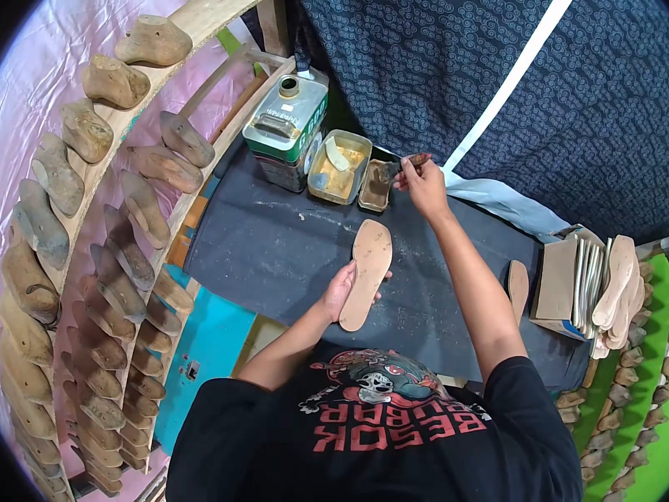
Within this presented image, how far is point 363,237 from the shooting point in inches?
21.77

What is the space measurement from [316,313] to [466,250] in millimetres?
303

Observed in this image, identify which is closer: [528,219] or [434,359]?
[434,359]

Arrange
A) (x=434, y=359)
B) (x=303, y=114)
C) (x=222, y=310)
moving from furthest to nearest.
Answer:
(x=222, y=310)
(x=434, y=359)
(x=303, y=114)

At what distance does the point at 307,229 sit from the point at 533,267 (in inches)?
27.36

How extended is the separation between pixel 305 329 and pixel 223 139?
420 mm

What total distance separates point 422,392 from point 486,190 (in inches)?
30.09

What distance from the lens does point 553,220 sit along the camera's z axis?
28.92 inches

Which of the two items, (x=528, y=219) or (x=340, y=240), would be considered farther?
(x=528, y=219)

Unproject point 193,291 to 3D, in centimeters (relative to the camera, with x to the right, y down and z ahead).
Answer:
(-37.6, 10.6, 60.6)

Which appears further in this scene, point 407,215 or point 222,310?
point 222,310

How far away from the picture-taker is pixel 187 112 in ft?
1.568

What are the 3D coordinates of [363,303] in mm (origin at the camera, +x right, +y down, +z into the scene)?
(59, 106, 517)

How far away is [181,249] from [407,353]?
631mm

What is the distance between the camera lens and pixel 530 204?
29.00 inches

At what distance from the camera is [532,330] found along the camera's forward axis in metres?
0.586

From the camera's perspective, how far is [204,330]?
808 mm

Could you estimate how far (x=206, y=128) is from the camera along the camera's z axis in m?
0.904

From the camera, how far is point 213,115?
2.839 feet

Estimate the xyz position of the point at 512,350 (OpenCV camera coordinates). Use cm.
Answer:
(25.5, 14.7, 28.6)

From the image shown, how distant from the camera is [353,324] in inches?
20.19

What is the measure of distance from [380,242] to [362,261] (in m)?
0.059

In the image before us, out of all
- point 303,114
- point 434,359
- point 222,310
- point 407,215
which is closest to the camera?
point 303,114
